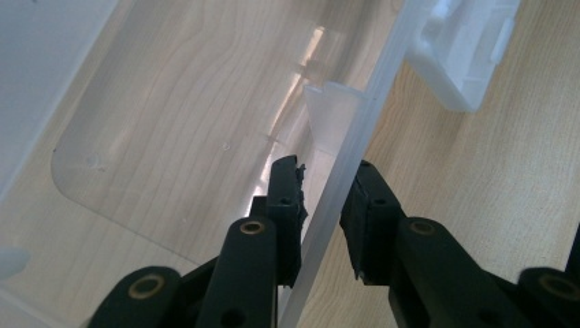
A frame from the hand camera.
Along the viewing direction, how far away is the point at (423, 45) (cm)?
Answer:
9 cm
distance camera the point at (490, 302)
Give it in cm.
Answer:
5 cm
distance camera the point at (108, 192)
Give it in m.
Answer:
0.19 m
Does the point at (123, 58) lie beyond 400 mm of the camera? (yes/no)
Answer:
no
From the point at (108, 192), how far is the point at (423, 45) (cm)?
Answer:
19 cm
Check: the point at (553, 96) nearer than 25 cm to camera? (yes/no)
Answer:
yes
